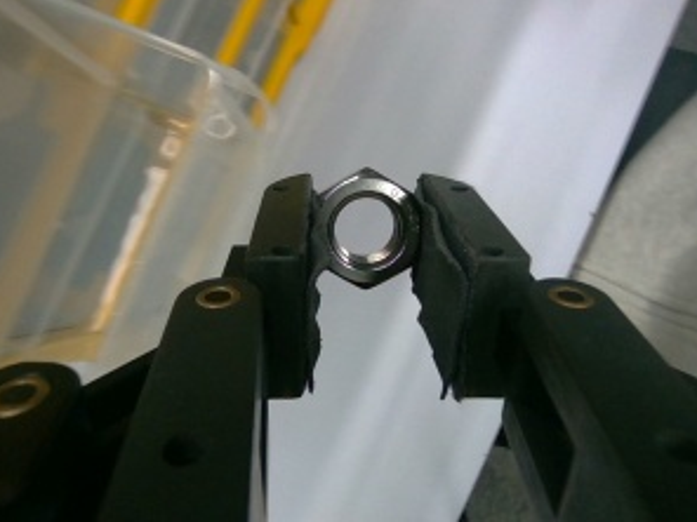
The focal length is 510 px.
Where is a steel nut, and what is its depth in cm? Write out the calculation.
Pixel: (363, 269)
Opposite edges: (344, 178), (392, 275)
Apparent size = sqrt((392 - 344)^2 + (275 - 178)^2) = 108 px
Actual size ≈ 2.4 cm
Depth = focal length * actual size / apparent size = 510 * 2.4 / 108 = 11.3 cm
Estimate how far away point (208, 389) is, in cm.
6.1
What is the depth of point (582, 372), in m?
0.062
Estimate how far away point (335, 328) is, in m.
0.397
